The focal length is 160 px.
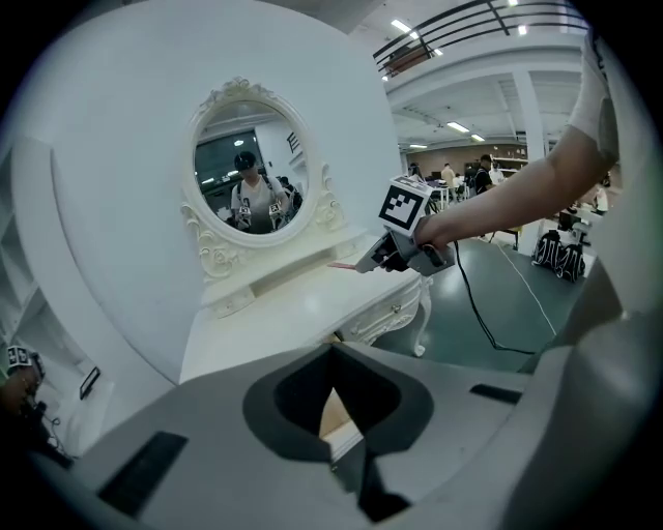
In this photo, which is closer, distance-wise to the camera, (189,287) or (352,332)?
(352,332)

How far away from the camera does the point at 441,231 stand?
0.218m

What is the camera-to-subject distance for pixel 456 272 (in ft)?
5.002

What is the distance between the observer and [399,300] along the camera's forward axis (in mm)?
505

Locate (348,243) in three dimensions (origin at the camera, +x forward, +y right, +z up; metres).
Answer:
(0.683, 0.086, 0.103)

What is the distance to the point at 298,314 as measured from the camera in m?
0.450

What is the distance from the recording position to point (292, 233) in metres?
0.657

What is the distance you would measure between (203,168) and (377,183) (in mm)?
866

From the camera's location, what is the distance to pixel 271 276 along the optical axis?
25.76 inches

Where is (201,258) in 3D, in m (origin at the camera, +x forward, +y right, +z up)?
(0.502, -0.489, 0.034)

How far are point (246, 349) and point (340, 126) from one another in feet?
3.262

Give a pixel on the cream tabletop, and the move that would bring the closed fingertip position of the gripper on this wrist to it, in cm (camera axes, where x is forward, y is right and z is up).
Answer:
[299, 316], offset (33.2, -9.3, -9.1)

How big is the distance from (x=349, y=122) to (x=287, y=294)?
35.03 inches

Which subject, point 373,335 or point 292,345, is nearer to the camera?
point 292,345

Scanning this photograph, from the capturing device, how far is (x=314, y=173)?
24.85 inches

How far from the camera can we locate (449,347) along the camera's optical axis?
34.59 inches

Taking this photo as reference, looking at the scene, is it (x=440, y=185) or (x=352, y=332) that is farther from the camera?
(x=440, y=185)

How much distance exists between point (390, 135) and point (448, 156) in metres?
5.808
